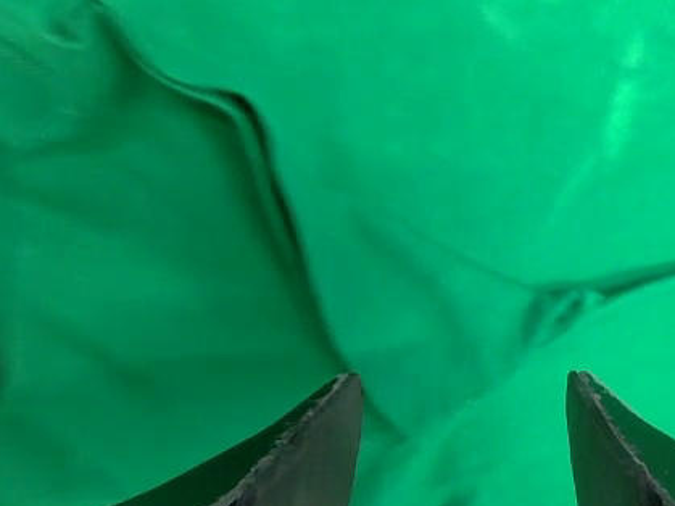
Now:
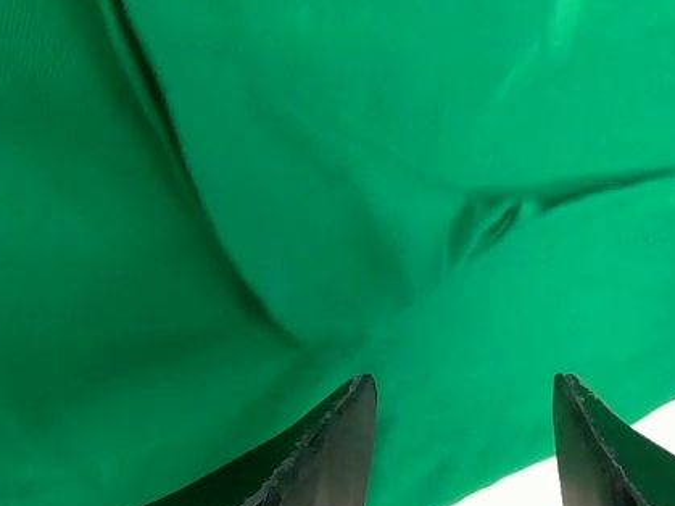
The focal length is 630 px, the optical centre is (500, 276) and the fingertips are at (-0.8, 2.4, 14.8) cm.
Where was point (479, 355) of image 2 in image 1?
[551, 435]
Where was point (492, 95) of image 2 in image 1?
[554, 202]
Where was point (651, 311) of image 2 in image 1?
out of view
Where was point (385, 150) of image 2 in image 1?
[464, 256]
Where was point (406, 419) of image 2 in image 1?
[485, 496]
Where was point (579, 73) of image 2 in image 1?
[632, 176]
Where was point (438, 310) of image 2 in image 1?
[513, 394]
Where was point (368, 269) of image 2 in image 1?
[451, 360]
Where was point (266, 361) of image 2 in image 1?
[367, 440]
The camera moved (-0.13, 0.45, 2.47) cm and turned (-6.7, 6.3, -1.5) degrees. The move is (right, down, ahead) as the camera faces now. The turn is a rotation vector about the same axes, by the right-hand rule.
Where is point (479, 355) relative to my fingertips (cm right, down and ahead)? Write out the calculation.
Same point in image 1: (551, 435)
Lens distortion: small
Corrected for the turn = (551, 435) rotated by (6.7, -6.3, 1.5) degrees = (478, 359)
Disparity in y = 359 − 355 = 4 px, too small to triangulate
Depth ≈ 22.4 cm
Right of the camera = (x − centre x) × depth ÷ focal length = (479 − 500) × 22.4 ÷ 630 = -0.7 cm
Down from the camera = (y − centre y) × depth ÷ focal length = (355 − 276) × 22.4 ÷ 630 = 2.8 cm
From the fingertips = (right, down, depth) − fingertips = (-0.7, 2.8, 22.4) − (-0.8, 2.4, 14.8) = (0.1, 0.4, 7.6) cm
Between the fingers? no
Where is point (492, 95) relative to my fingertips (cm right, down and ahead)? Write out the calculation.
Same point in image 1: (554, 202)
Lens distortion: small
Corrected for the turn = (554, 202) rotated by (6.7, -6.3, 1.5) degrees = (488, 127)
Disparity in y = 127 − 95 = 32 px
Pixels from centre = 127 − 276 = -149 px
Depth = (focal length × move down − pixels from centre × move ahead) ÷ disparity = (630 × 0.45 − (-149) × 2.47) ÷ 32 = (283.5 − (-368.03)) ÷ 32 = 651.53 ÷ 32 = 20.4 cm
Right of the camera = (x − centre x) × depth ÷ focal length = (492 − 500) × 20.4 ÷ 630 = -0.3 cm
Down from the camera = (y − centre y) × depth ÷ focal length = (95 − 276) × 20.4 ÷ 630 = -5.9 cm
From the fingertips = (right, down, depth) − fingertips = (-0.3, -5.9, 20.4) − (-0.8, 2.4, 14.8) = (0.5, -8.3, 5.6) cm
Between the fingers? no
